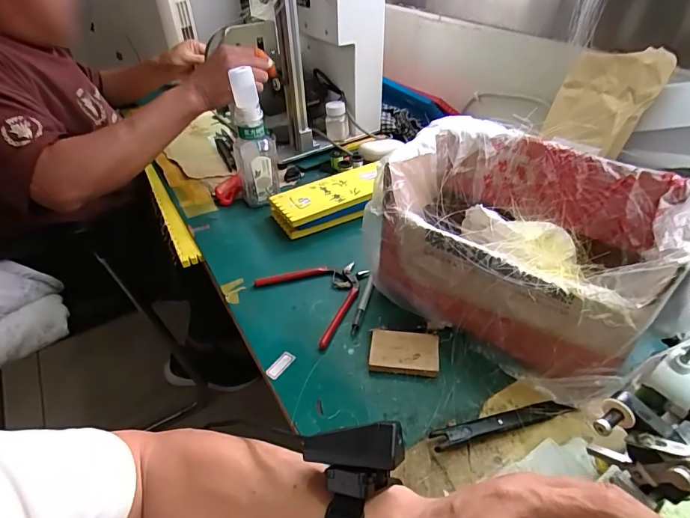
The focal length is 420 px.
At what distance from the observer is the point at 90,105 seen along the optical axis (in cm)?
74.4

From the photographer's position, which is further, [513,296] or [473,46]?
[473,46]

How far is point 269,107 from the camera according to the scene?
2.914ft

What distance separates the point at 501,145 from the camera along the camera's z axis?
489 mm

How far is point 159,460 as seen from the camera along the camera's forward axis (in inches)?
13.48

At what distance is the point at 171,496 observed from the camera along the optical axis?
0.327 metres

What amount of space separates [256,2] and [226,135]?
303 mm

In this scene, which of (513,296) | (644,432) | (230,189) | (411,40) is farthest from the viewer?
(411,40)

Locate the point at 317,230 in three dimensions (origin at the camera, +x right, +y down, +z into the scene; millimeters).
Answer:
(-41, -42, 628)

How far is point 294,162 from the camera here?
77.6 centimetres

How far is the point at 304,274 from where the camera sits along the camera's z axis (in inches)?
21.80

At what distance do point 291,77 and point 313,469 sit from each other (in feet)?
2.171

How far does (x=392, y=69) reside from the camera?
1100 mm

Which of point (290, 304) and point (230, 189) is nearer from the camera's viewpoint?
point (290, 304)

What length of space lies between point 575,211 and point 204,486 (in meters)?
0.442

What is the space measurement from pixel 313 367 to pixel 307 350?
22 millimetres

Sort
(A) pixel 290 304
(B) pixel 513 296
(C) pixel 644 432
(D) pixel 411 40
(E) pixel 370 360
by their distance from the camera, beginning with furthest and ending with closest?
(D) pixel 411 40, (A) pixel 290 304, (E) pixel 370 360, (B) pixel 513 296, (C) pixel 644 432

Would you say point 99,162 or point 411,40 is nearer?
point 99,162

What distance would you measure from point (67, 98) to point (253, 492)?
2.277ft

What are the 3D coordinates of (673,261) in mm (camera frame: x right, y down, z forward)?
(248, 2, 317)

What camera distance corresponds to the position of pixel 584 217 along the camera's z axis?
45.2cm

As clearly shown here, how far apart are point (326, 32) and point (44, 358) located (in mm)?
983

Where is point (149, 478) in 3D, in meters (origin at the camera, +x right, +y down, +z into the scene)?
(-0.156, 0.175, 0.335)
